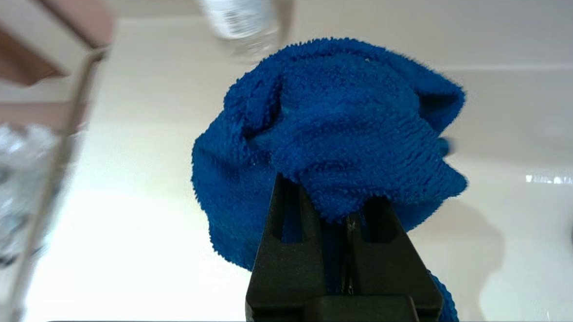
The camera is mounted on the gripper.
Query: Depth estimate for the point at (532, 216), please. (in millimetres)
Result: ~318 mm.
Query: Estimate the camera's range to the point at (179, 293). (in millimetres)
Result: ~295 mm.
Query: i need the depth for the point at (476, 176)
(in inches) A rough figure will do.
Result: ~13 in.
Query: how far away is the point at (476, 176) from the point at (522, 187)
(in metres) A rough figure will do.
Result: ~0.05 m.
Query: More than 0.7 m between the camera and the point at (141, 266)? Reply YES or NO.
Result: NO.
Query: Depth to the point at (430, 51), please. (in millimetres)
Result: ~279 mm.
